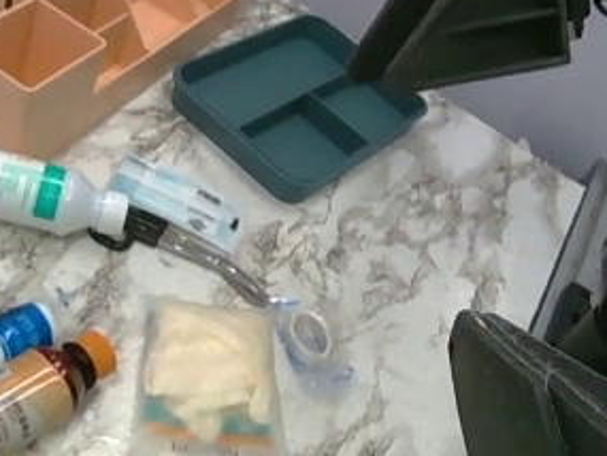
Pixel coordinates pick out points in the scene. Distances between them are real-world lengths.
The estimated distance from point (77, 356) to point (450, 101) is 563mm.
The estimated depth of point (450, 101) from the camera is 901mm.
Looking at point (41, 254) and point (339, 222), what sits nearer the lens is point (41, 254).
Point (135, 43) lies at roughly 656mm from the camera.
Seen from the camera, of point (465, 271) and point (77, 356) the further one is point (465, 271).
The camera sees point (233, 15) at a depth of 781mm.
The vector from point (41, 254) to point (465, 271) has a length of 341mm.
